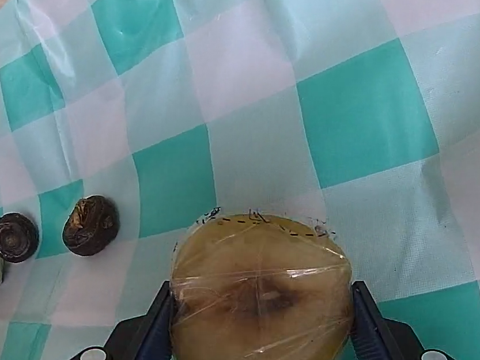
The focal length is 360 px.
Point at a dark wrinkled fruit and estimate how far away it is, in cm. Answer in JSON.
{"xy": [93, 223], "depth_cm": 20.0}
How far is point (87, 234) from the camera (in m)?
0.198
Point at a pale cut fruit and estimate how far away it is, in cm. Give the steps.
Position in the image: (260, 286)
Edges: (178, 304), (351, 306)
Size in the image = sqrt((351 - 178)^2 + (306 - 304)^2) = 173 px
Actual size: about 5.4 cm
Depth = focal length * actual size / size in the image = 360 * 5.4 / 173 = 11.2 cm
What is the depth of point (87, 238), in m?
0.197
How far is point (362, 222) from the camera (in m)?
0.146
